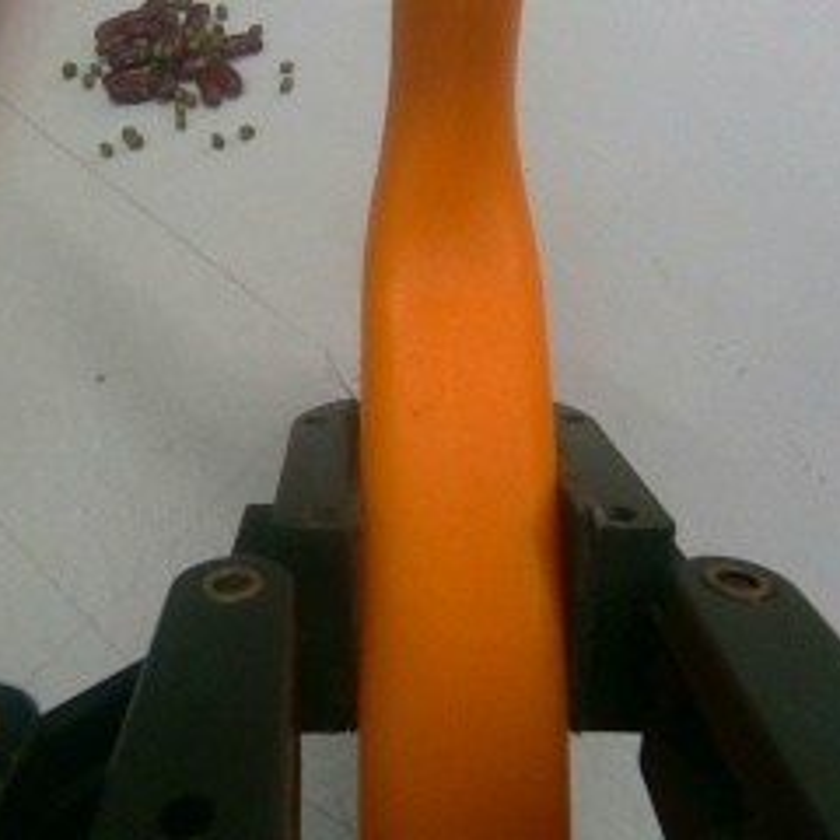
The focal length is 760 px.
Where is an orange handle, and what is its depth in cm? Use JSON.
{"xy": [460, 572], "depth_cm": 8.1}
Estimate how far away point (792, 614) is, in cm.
6.6
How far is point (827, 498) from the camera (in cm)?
19.2
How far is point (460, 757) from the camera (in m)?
0.076
